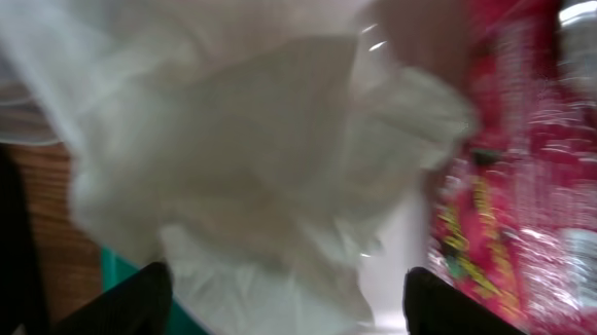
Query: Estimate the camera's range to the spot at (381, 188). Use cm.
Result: About 11.5 cm.
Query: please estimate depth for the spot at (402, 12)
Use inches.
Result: The depth is 4.1 in.
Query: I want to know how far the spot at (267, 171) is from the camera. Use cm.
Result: Roughly 11.1 cm.
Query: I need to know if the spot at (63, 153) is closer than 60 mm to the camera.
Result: nope
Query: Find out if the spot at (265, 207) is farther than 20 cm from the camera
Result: nope
